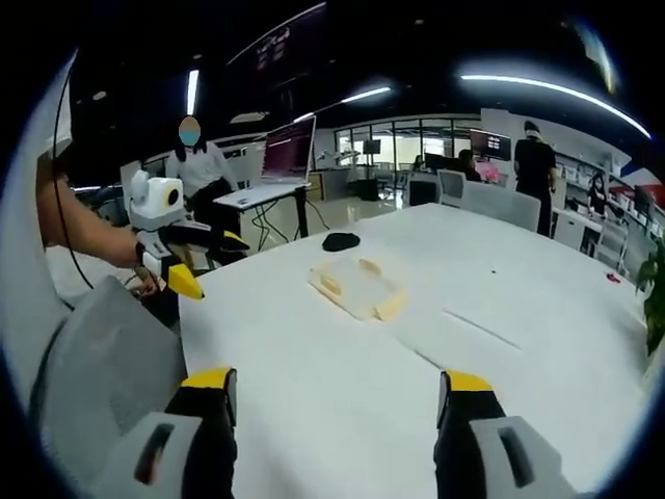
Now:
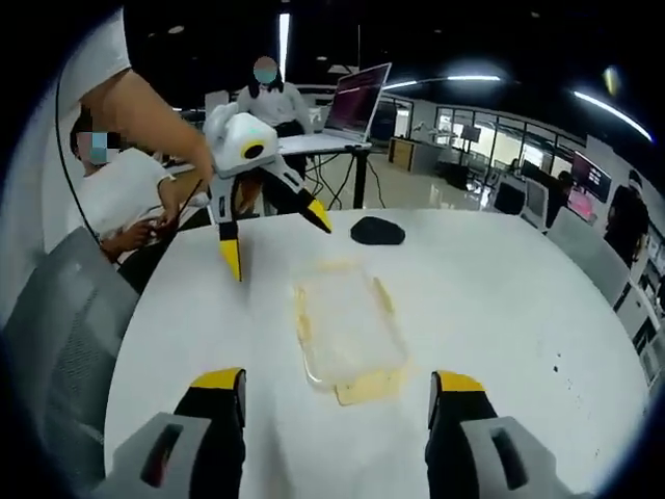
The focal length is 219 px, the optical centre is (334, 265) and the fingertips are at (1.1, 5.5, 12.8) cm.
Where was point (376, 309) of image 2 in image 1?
[368, 277]
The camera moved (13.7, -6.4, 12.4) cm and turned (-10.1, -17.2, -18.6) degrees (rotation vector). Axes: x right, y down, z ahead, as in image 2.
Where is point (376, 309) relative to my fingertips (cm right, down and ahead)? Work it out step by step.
Same point in image 1: (368, 277)
Lens distortion: small
Without the rotation = (368, 277) rotated by (10.1, 17.2, 18.6) degrees = (440, 261)
Disparity in x = 440 - 376 = 64 px
Pixels from centre = 440 - 334 = 106 px
Depth = (focal length * move right - pixels from centre * move ahead) / disparity = (219 * 13.7 - 106 * 12.4) / 64 = (3000.3 - 1314.4) / 64 = 1685.9 / 64 = 26.3 cm
Right of the camera ~ 5.2 cm
Down from the camera ~ 5.4 cm
Offset = (right, down, depth) - fingertips = (5.2, 5.4, 26.3) - (1.1, 5.5, 12.8) = (4.1, -0.1, 13.5) cm
Between the fingers? no
